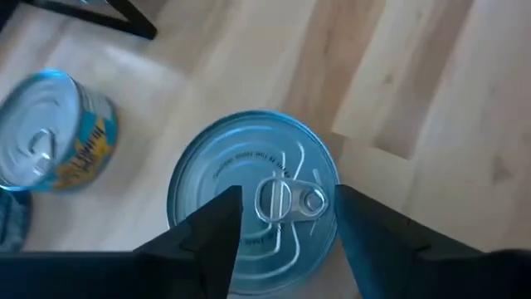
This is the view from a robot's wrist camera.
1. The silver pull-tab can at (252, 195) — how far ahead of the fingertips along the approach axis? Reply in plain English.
0.5 in from the fingertips.
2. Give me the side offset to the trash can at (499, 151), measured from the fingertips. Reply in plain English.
I can't spot any trash can.
